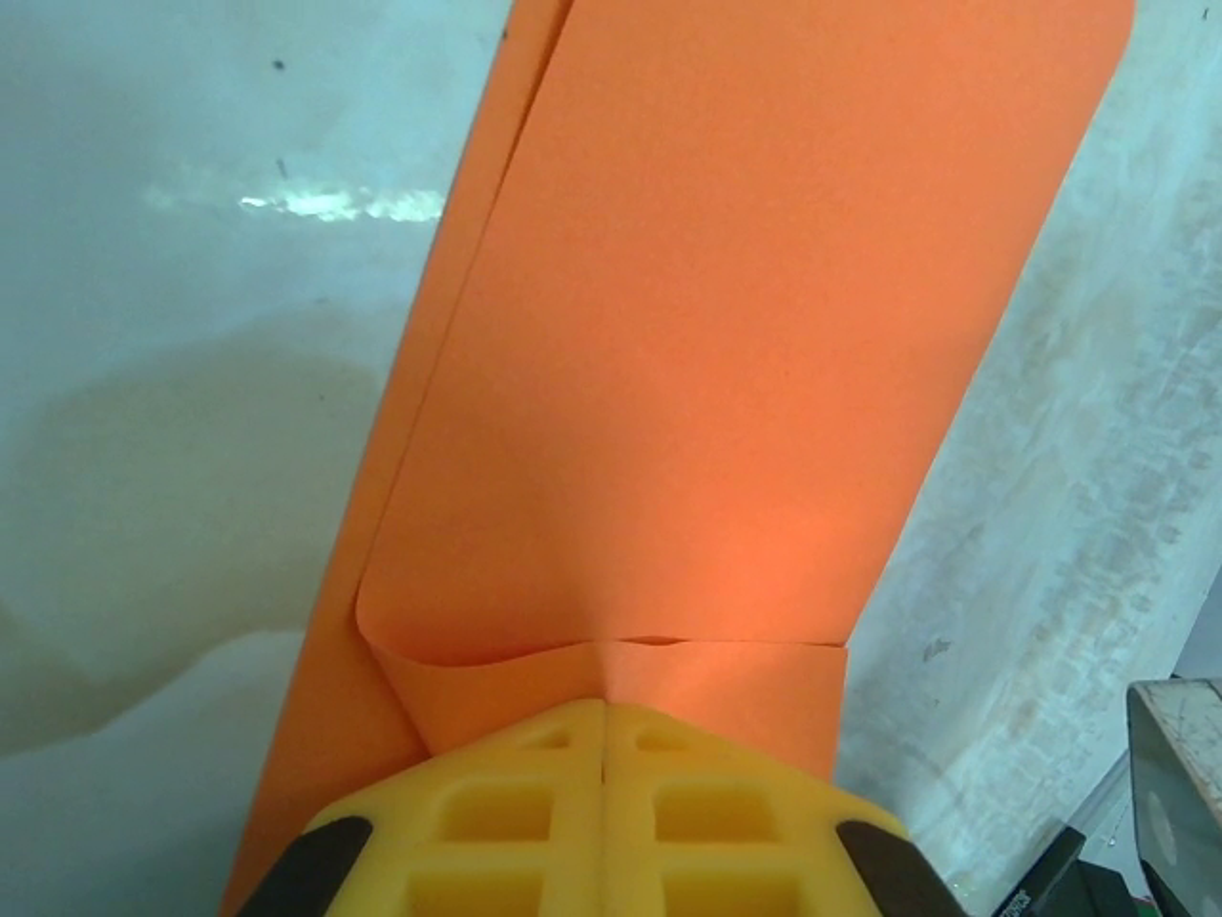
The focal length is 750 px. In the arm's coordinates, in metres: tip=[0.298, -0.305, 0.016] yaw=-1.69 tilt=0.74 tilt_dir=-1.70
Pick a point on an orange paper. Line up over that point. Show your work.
Orange paper: pixel (739, 228)
Going straight down, the gripper lands at: (596, 732)
Gap right in the picture ≈ 0.019 m
Gap up in the picture ≈ 0.060 m
Picture right, in the arm's axes = (cos(yaw), sin(yaw)) = (cos(-1.69), sin(-1.69)) = (-0.119, -0.993)
Picture up, in the arm's axes = (-sin(yaw), cos(yaw)) = (0.993, -0.119)
Move = gap right × picture right + gap up × picture up = 0.019 × (-0.119, -0.993) + 0.060 × (0.993, -0.119) = (0.057, -0.026) m
Goal = tip + move = (0.298, -0.305) + (0.057, -0.026) = (0.355, -0.331) m
Length of the move = √(0.057² + (-0.026)²) = 0.063 m
Lined up already (within 0.02 m)? 0.063 ≥ 0.02, so no
